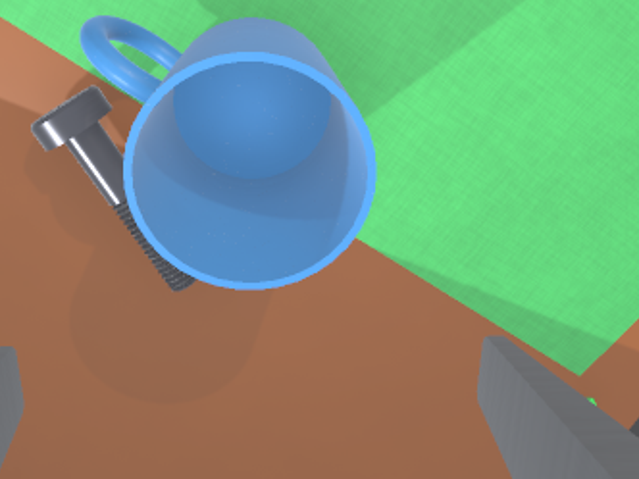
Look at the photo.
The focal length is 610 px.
Prompt: How far forward must the end effector still travel before its fingertips come level with the bolt at 101,164? Report lengths in millimetres.
Response: 184 millimetres

Prompt: Compute the distance between the fingertips and the mug at 239,151. Report lengths in millimetres.
Response: 208 millimetres

Prompt: So is the bolt at 101,164 left of the fingers, or right of them?
Response: left

